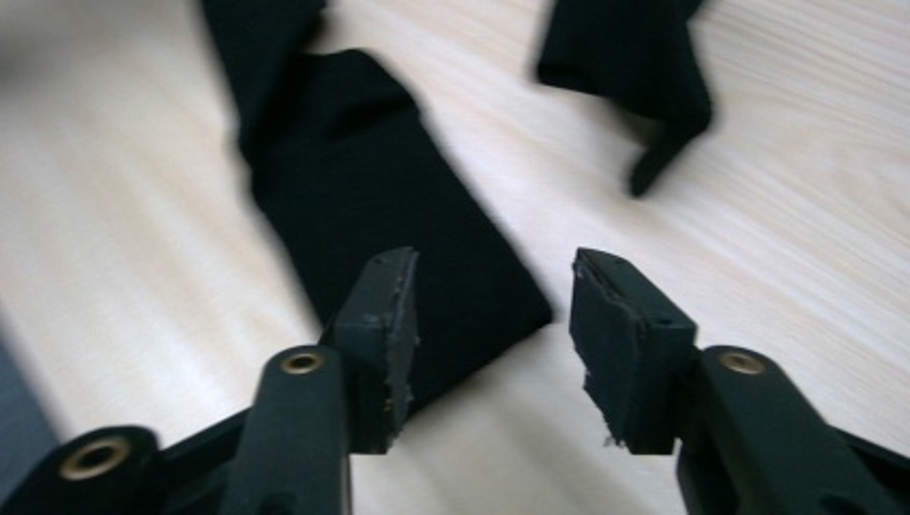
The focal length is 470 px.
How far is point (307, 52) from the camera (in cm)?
21.9
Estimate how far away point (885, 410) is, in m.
0.133
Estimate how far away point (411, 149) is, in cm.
18.7
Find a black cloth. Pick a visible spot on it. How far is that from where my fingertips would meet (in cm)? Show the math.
Where the fingertips would meet: at (491, 284), depth ≈ 11.2 cm
Black cloth: at (361, 194), depth ≈ 17.8 cm
Ahead = object depth - fingertip depth = 17.8 - 11.2 = 6.6 cm
Right of the fingertips ≈ -4.4 cm
Down from the fingertips ≈ -3.0 cm
Straight-line distance = √(ahead² + right² + down²) = √(6.6² + (-4.4)² + (-3.0)²) = 8.5 cm
